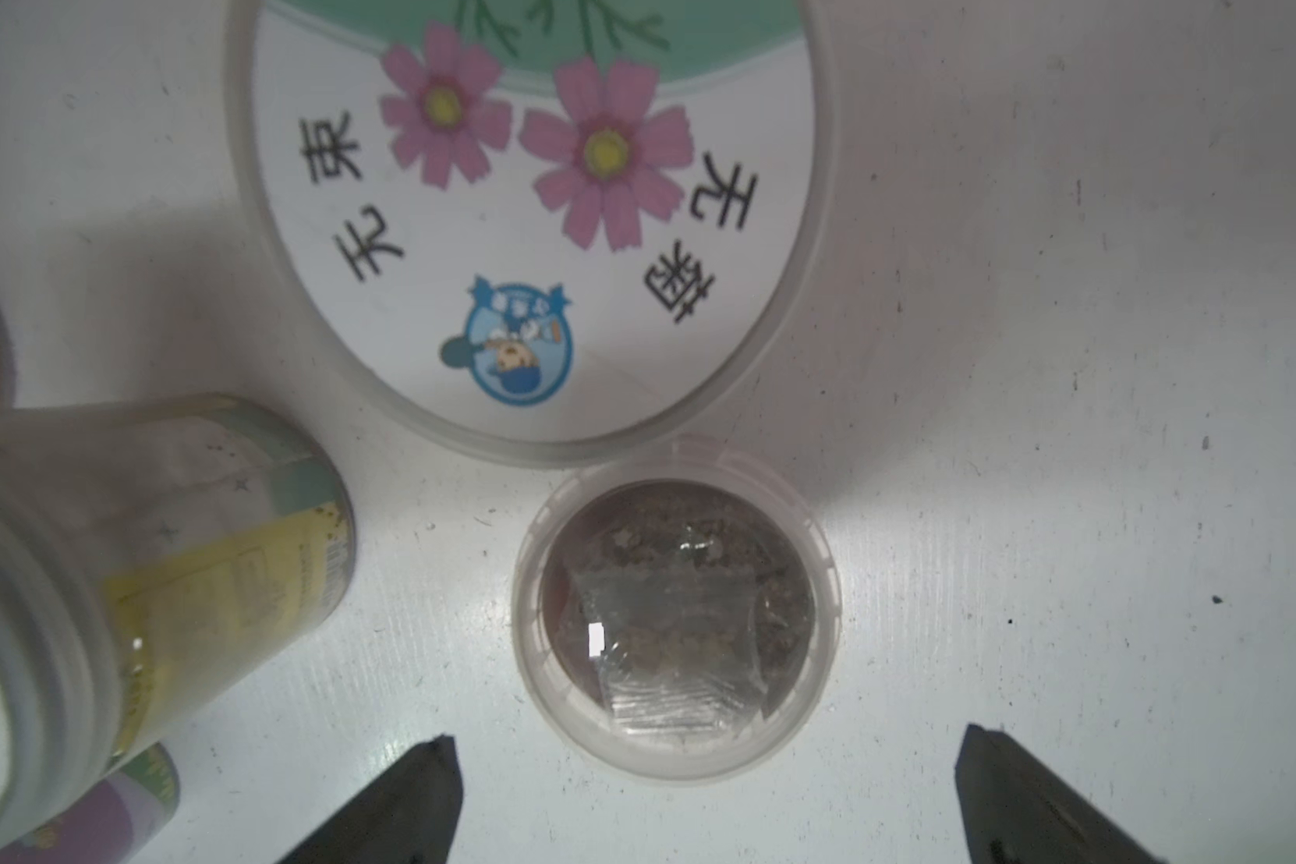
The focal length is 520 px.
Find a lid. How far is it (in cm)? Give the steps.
Pixel: (528, 156)
Opposite edges: (262, 217), (819, 217)
Apparent span = 819 − 262 = 557 px
True span ≈ 7.6 cm
Depth = focal length × true span ÷ apparent span = 520 × 7.6 ÷ 557 = 7.1 cm
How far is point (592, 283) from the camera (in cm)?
7.2
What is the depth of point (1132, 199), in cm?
14.4
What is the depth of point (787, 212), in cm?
7.0
